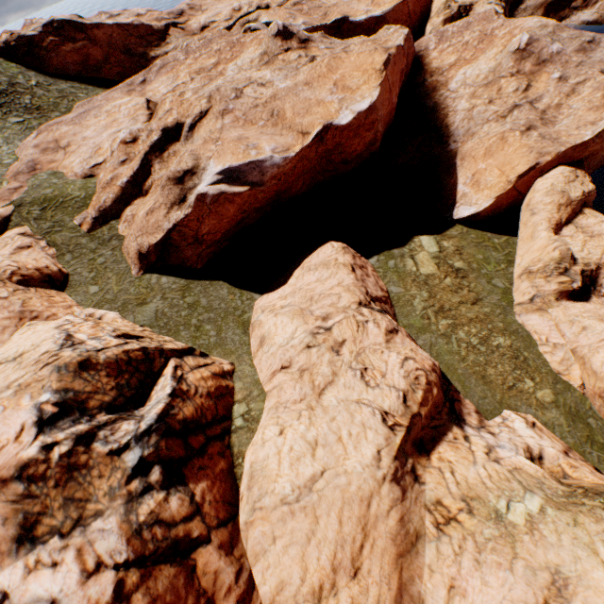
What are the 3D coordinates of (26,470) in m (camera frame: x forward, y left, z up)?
(10.22, 9.31, -5.70)

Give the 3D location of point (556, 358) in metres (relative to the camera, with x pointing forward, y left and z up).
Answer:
(18.70, -15.75, -3.48)

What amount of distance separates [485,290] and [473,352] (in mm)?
6039

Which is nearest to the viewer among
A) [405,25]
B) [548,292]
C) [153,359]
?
[153,359]

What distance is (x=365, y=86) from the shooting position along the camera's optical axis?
2530cm

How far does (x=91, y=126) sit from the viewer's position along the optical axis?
33.0 m

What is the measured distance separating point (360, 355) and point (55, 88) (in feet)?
183

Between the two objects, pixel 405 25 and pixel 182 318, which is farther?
pixel 405 25

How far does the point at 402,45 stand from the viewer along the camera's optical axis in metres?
29.2

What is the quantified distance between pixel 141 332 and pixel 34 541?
10.5 m

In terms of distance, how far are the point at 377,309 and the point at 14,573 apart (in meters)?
18.1

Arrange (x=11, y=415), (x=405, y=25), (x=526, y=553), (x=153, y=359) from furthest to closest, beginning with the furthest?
(x=405, y=25), (x=153, y=359), (x=11, y=415), (x=526, y=553)

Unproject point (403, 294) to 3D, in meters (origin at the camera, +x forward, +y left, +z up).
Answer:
(22.22, -7.46, 0.52)

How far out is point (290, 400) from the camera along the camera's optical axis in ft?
50.4

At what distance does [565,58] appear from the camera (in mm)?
28656

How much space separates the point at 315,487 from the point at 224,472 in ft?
13.2

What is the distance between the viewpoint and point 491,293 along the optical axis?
73.1ft

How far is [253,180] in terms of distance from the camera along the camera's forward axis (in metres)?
22.2

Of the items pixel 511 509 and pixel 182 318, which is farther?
pixel 182 318

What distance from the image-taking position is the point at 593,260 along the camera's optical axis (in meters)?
20.7

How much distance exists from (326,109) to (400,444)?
2532 centimetres

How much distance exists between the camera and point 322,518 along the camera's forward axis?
11.8 m

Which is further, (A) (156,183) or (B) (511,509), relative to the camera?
(A) (156,183)
